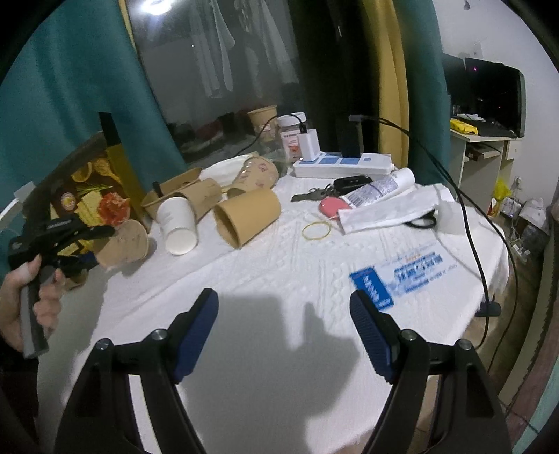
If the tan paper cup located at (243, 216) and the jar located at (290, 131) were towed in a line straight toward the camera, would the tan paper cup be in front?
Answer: Yes.
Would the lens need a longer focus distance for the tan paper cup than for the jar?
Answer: No.
